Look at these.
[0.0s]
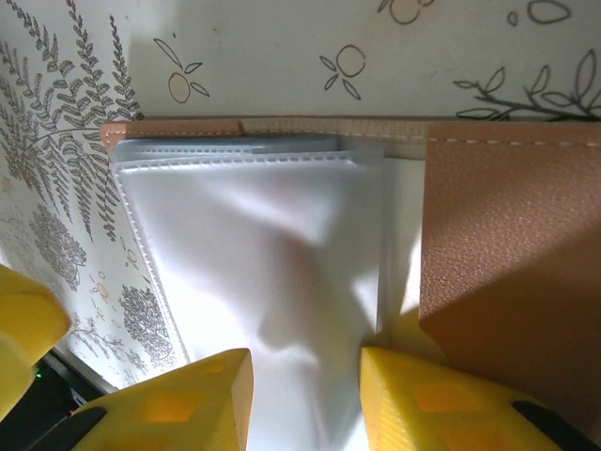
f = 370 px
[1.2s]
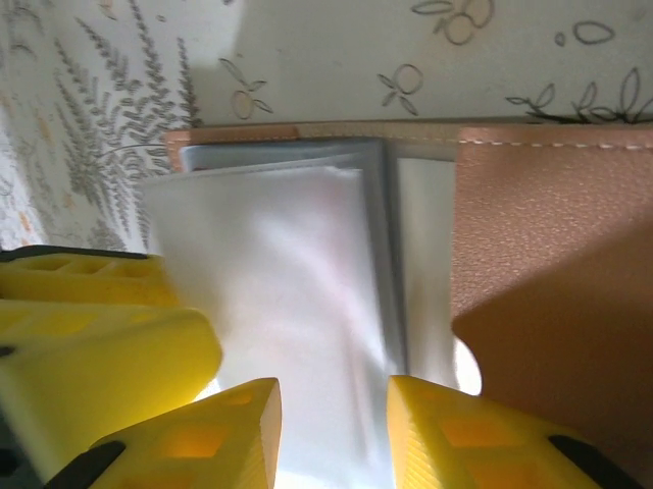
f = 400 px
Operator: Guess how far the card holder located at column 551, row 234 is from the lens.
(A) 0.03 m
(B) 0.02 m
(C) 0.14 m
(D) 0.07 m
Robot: D
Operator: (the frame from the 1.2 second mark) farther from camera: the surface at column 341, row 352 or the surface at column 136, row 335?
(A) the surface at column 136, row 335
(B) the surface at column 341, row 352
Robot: B
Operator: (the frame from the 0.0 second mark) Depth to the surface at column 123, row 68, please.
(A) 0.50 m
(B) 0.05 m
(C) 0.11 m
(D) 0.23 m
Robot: C
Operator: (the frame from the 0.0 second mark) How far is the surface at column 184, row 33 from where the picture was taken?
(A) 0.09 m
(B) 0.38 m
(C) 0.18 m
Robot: A
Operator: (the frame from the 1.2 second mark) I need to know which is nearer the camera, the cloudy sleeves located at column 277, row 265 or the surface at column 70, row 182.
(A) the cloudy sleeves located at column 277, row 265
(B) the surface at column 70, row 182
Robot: A
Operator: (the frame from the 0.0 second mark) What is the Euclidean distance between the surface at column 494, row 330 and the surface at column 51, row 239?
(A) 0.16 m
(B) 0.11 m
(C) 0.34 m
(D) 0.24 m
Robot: D
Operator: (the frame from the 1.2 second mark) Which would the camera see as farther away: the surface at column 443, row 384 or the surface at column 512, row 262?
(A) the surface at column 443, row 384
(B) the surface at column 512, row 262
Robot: A
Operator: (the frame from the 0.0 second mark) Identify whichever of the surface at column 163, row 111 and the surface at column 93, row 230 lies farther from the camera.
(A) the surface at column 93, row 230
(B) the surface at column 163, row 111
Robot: A
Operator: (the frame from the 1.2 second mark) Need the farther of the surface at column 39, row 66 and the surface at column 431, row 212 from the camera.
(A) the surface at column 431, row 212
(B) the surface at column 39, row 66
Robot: B
